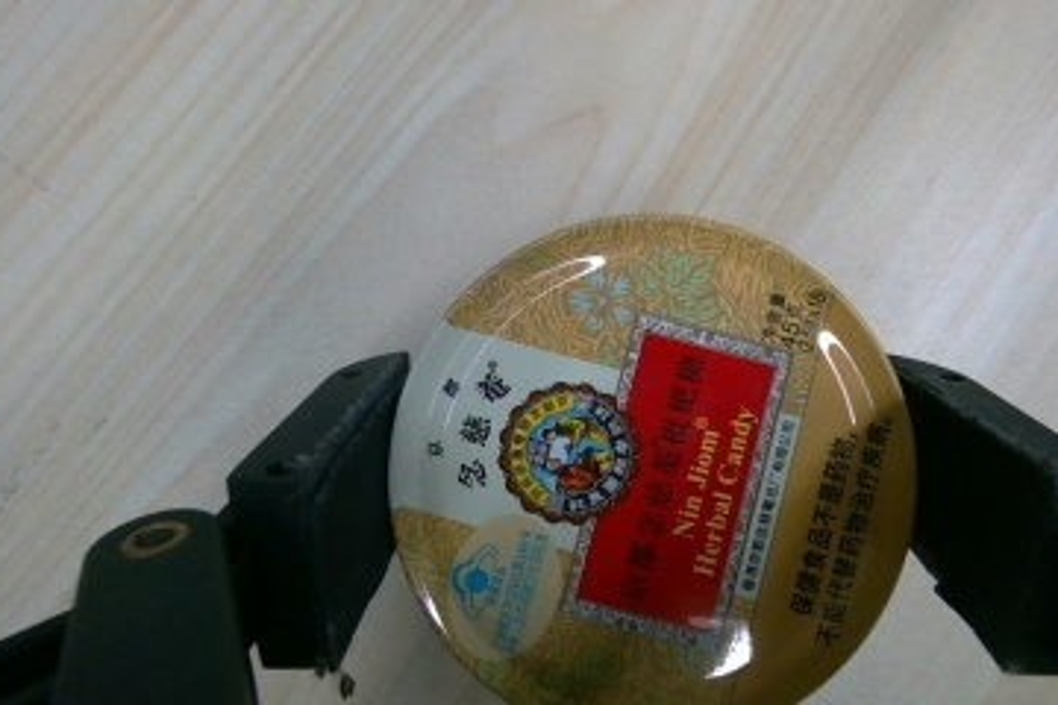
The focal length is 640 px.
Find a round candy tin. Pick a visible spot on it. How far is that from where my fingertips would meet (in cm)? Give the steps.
Where the fingertips would meet: pixel (639, 395), depth ≈ 11.4 cm
Round candy tin: pixel (650, 456), depth ≈ 8.1 cm
Ahead = object depth − fingertip depth = 8.1 − 11.4 = -3.3 cm
Right of the fingertips ≈ -0.1 cm
Down from the fingertips ≈ 0.6 cm
Distance = √(ahead² + right² + down²) = √((-3.3)² + (-0.1)² + 0.6²) = 3.4 cm
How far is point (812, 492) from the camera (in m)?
0.080
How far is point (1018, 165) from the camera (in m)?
0.136
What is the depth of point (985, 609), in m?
0.076
